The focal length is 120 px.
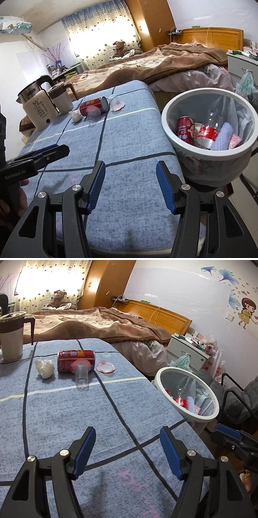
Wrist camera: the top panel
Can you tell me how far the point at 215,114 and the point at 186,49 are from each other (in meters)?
1.289

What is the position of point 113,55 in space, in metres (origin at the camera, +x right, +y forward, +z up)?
(-0.358, 2.400, 1.677)

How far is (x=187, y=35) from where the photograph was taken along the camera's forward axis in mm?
1299

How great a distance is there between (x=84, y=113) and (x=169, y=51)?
1569 millimetres

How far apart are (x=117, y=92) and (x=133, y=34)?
2609 millimetres

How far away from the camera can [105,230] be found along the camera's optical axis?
0.123 metres

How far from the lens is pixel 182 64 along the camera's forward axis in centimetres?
76.8

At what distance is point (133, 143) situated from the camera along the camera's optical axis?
24.4 cm

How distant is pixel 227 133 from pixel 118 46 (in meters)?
2.770

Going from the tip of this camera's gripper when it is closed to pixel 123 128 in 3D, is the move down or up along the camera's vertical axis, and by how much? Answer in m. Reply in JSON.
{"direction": "up", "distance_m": 0.043}

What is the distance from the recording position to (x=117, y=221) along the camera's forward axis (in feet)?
0.431

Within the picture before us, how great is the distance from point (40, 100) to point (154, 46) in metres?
2.079

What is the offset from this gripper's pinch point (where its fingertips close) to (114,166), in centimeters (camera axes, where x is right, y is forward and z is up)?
(-2.7, 8.0, -2.6)

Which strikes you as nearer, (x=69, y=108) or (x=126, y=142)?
(x=126, y=142)

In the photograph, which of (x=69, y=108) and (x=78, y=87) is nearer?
(x=69, y=108)

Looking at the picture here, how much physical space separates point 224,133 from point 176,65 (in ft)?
2.514

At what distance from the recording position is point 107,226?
12.8cm

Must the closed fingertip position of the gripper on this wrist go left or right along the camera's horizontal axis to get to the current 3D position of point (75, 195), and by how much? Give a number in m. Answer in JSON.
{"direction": "left", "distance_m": 0.035}

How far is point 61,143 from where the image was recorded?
1.052ft

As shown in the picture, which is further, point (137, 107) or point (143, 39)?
point (143, 39)

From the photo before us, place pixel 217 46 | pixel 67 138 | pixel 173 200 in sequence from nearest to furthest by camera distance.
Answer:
pixel 173 200 < pixel 67 138 < pixel 217 46

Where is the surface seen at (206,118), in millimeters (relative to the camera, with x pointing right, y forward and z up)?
(215, 290, 31)

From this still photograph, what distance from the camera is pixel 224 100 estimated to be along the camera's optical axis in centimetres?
26.5

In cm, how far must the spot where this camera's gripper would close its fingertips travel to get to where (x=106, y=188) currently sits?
8.4

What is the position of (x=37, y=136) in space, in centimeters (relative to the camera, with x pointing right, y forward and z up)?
(-40.7, 43.1, -2.9)

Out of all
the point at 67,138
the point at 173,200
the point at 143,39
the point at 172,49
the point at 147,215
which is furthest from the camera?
the point at 143,39

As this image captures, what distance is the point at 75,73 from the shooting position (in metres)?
2.185
